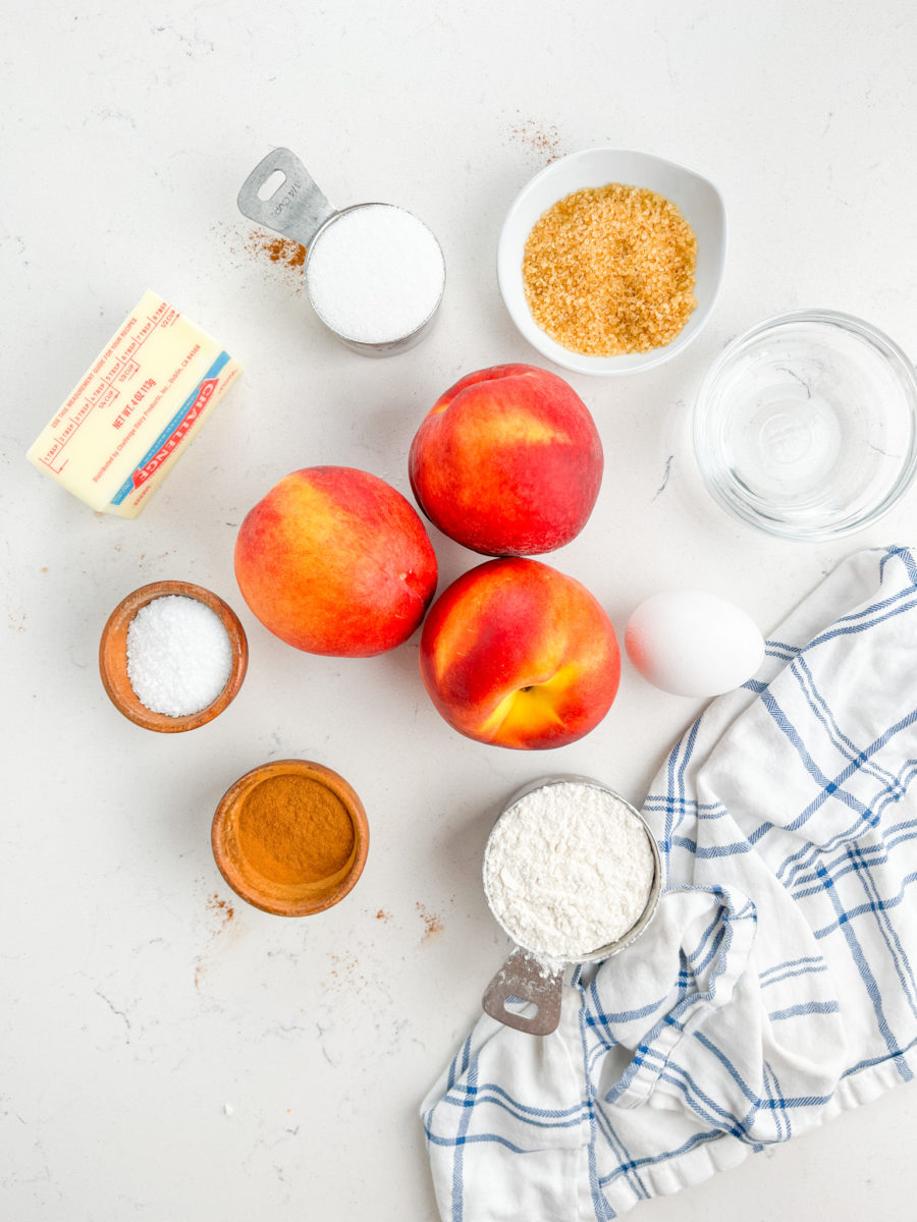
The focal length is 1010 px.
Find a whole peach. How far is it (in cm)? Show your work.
Location: (336, 562)
Edges: (246, 515), (424, 609)
Size in pixels = sqrt((424 - 246)^2 + (609 - 515)^2) = 201 px
True size ≈ 6.9 cm
Distance = focal length * true size / size in pixels = 1010 * 6.9 / 201 = 34.7 cm
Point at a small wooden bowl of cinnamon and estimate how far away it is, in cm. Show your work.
Location: (289, 837)
Edges: (227, 789), (354, 886)
Size in pixels = sqrt((354 - 227)^2 + (886 - 789)^2) = 160 px
True size ≈ 6.4 cm
Distance = focal length * true size / size in pixels = 1010 * 6.4 / 160 = 40.4 cm
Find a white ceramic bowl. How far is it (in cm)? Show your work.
Location: (604, 173)
Edges: (501, 293), (721, 198)
Size in pixels = sqrt((721 - 501)^2 + (293 - 198)^2) = 240 px
True size ≈ 9.8 cm
Distance = focal length * true size / size in pixels = 1010 * 9.8 / 240 = 41.2 cm
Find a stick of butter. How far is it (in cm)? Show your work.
Location: (135, 409)
Edges: (73, 493), (196, 326)
Size in pixels = sqrt((196 - 73)^2 + (493 - 326)^2) = 207 px
True size ≈ 7.9 cm
Distance = focal length * true size / size in pixels = 1010 * 7.9 / 207 = 38.5 cm
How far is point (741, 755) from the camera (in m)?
0.427
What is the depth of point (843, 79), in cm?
42.8
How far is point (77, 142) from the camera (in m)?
0.423
